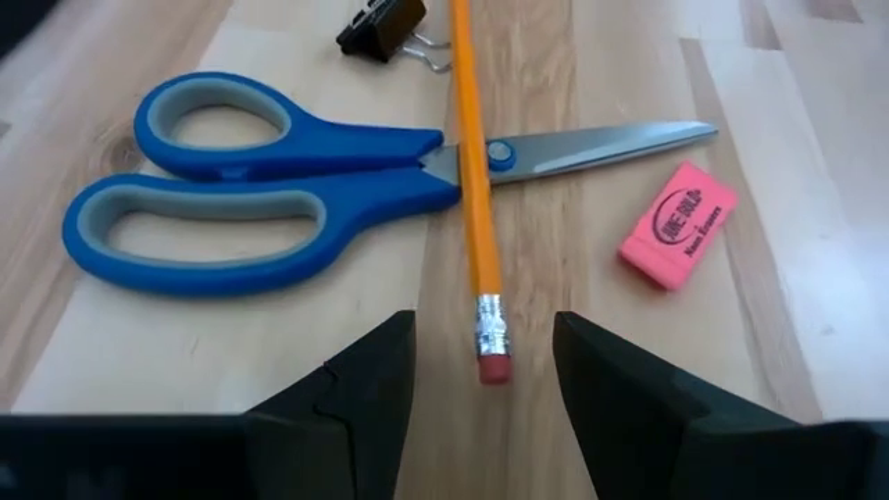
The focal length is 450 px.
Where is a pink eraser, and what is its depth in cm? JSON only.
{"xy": [664, 245], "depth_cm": 12.6}
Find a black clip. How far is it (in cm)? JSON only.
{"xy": [375, 36], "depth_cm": 15.2}
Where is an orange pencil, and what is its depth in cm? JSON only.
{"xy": [492, 335], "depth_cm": 9.9}
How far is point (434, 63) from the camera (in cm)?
16.2
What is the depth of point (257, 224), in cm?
12.6
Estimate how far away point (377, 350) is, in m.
0.08
